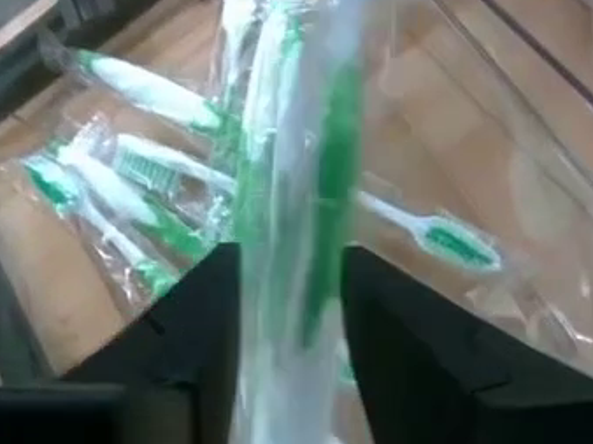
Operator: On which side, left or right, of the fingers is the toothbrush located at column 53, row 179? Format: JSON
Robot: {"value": "left"}
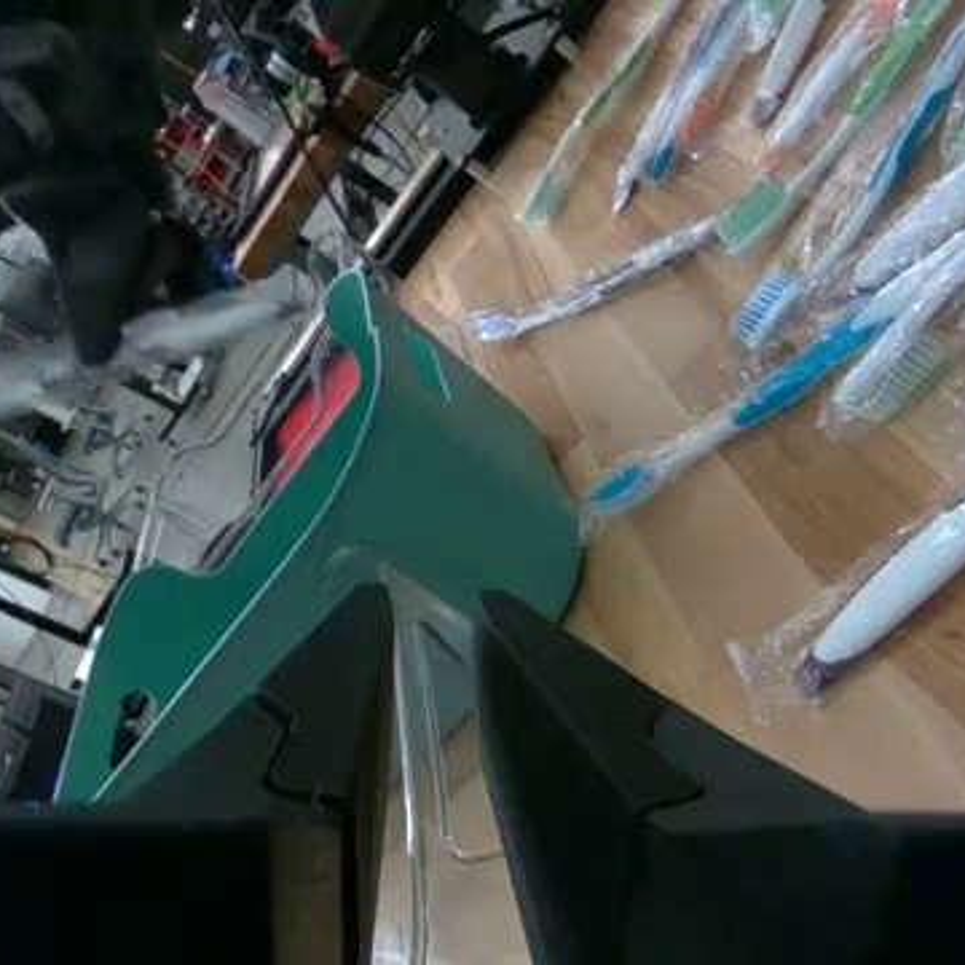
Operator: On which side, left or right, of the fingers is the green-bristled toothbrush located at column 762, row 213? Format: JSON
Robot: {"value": "right"}
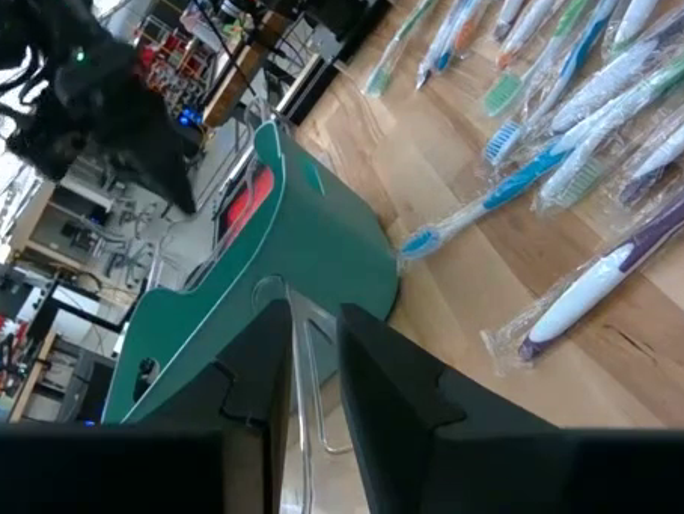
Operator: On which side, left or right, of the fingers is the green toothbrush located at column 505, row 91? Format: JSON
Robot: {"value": "right"}
